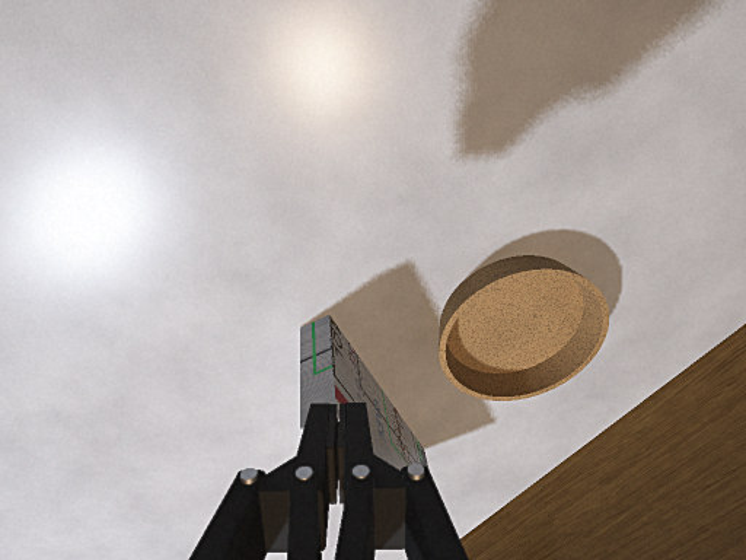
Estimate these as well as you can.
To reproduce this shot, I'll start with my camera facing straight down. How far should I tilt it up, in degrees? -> 36
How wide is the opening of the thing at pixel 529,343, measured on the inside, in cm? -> 9.1
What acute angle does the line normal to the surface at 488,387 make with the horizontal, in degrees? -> 14
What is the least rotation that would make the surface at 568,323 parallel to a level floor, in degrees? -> 0
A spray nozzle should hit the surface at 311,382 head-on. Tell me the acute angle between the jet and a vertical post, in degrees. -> 90
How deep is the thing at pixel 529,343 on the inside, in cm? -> 1.6
